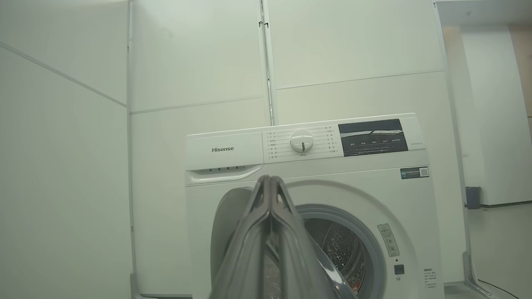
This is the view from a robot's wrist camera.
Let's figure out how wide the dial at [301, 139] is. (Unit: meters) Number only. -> 0.048
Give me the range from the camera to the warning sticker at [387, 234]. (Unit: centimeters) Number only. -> 43.0
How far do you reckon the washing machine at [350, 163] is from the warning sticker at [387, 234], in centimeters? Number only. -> 17.5
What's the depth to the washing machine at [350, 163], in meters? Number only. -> 0.419
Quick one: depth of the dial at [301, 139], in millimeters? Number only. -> 429
